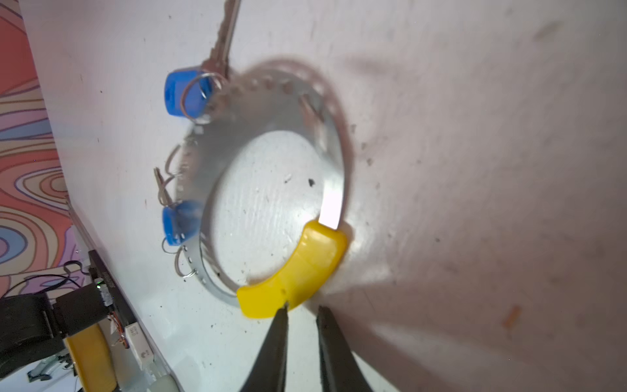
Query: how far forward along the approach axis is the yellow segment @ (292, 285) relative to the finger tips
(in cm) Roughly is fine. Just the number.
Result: 1
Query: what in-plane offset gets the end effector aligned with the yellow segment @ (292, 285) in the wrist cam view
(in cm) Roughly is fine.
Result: left: 0 and up: 1
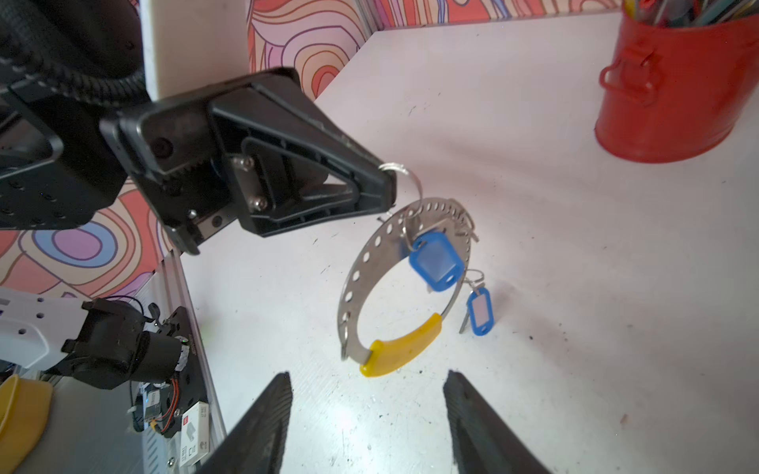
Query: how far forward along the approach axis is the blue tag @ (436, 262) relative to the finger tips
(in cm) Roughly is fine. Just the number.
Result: 5
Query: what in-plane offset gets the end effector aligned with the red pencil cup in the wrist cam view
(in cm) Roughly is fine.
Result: right: 23 and up: 9
